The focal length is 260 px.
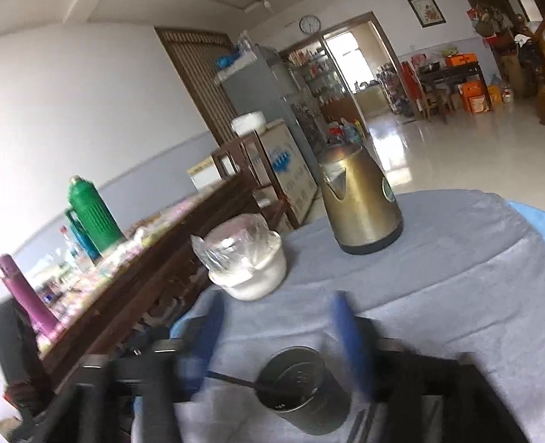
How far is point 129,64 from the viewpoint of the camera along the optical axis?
6.065ft

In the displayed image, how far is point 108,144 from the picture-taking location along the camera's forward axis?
1594mm

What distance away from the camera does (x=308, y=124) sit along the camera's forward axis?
313.2 centimetres

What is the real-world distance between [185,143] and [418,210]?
2.241m

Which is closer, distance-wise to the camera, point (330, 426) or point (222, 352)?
point (330, 426)

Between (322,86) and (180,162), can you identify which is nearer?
(180,162)

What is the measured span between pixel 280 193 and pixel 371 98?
11.179 feet

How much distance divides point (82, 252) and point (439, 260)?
1.171 metres

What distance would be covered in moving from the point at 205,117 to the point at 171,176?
3.168 feet

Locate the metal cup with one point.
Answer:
(307, 391)

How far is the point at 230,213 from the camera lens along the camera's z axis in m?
0.898

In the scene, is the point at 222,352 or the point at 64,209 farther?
the point at 64,209

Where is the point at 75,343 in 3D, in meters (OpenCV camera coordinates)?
(-0.407, 0.248, 0.372)

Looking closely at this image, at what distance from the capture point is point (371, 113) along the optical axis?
411.8 cm

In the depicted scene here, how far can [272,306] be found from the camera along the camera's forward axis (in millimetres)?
509

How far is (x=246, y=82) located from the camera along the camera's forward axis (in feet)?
9.047

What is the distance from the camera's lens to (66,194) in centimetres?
124.5

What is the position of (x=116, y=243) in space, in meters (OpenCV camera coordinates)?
(-0.603, 0.082, 0.865)

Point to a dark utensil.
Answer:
(231, 381)
